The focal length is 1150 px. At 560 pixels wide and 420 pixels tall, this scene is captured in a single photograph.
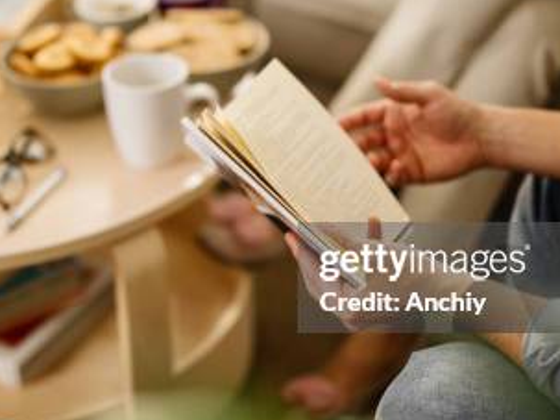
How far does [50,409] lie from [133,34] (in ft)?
1.72

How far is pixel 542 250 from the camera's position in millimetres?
1222

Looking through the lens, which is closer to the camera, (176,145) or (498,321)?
(498,321)

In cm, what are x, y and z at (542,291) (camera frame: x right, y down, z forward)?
(25, 8, 112)

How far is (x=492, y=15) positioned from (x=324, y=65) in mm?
419

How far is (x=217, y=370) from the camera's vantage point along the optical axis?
5.21ft

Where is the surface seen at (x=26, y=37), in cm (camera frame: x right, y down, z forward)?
(-35, -23, 155)

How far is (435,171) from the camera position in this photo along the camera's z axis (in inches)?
51.1

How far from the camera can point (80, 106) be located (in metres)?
1.49

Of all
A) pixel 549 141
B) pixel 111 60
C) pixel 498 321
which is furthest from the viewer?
pixel 111 60

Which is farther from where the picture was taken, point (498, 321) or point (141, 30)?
point (141, 30)

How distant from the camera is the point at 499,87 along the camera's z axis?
5.23 feet

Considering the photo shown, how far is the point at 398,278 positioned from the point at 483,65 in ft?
2.32

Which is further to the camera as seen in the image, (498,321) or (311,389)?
(311,389)

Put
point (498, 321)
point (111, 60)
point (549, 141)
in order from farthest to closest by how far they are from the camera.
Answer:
point (111, 60) > point (549, 141) > point (498, 321)

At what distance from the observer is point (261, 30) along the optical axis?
63.2 inches

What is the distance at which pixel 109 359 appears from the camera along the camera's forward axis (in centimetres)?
156

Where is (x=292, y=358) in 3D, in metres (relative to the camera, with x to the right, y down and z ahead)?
(0.02, 0.23, 1.79)

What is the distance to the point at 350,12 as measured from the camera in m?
1.95

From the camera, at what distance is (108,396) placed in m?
1.49

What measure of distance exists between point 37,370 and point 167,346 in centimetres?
21

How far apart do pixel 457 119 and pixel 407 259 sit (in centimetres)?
33

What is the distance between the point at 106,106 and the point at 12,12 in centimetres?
29
